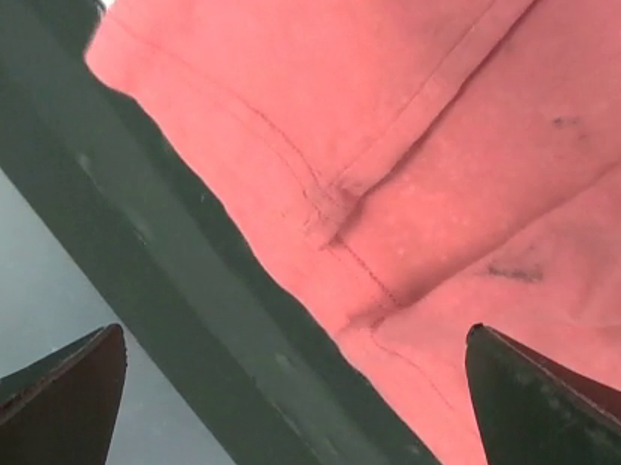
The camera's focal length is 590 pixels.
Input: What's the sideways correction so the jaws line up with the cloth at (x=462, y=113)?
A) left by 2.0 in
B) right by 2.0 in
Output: B
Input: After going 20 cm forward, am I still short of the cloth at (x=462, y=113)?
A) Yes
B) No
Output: B
